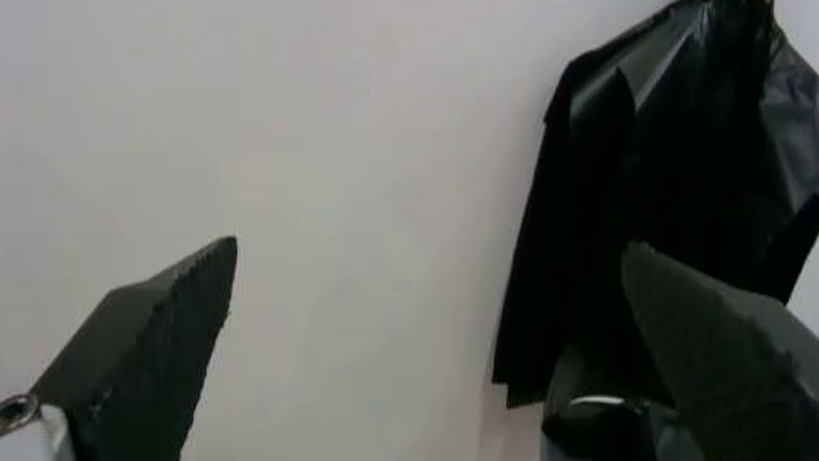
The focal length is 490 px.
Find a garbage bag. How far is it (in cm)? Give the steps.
Location: (697, 139)
Edge pixels: (547, 112), (815, 236)
Size in the image = sqrt((815 - 547)^2 + (236 - 112)^2) = 295 px
Actual size: about 27.9 cm
Depth = focal length * actual size / size in the image = 490 * 27.9 / 295 = 46.3 cm
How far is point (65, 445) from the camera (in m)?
0.07
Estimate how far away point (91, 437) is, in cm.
7.3
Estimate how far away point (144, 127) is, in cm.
45.6
